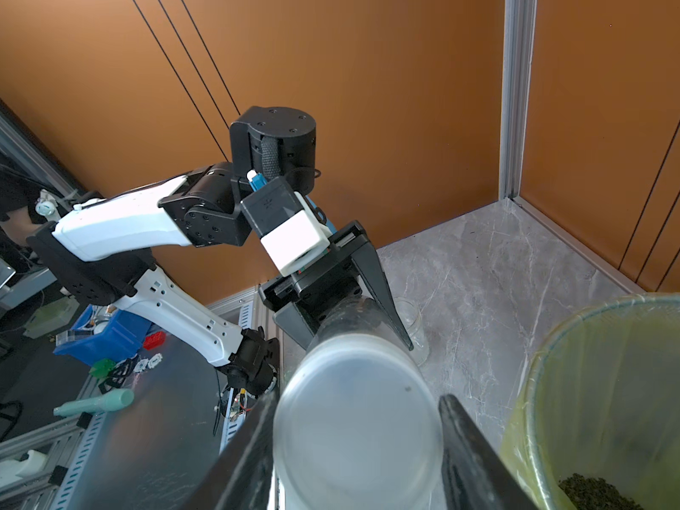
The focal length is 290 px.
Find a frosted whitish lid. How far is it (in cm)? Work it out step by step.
Location: (356, 419)
Edge pixels: (274, 421), (440, 421)
Size in the image = 440 - 274 = 166 px
True size ≈ 4.8 cm
Depth = focal length × true size / size in the image = 290 × 4.8 / 166 = 8.4 cm
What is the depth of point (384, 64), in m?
0.611
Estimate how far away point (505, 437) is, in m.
0.228
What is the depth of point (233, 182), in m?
0.266
